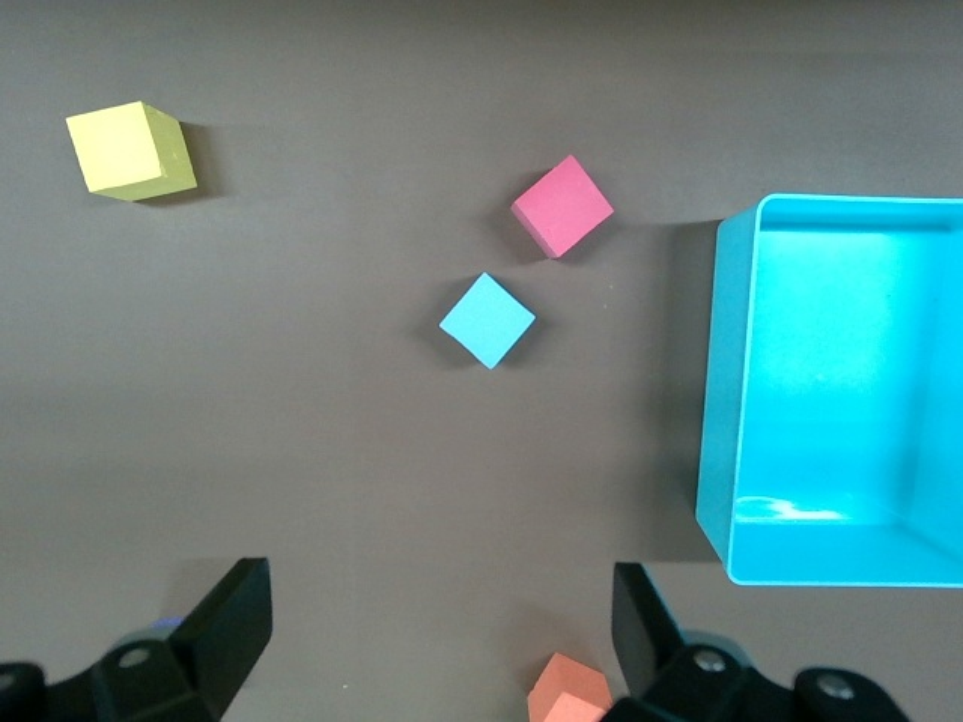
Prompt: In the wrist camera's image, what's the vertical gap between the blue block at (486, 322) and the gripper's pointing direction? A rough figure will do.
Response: Go 56 mm up.

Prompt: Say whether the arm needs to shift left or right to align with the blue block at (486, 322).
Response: My answer: right.

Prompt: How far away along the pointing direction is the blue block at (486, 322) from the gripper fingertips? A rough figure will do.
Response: 336 mm forward.

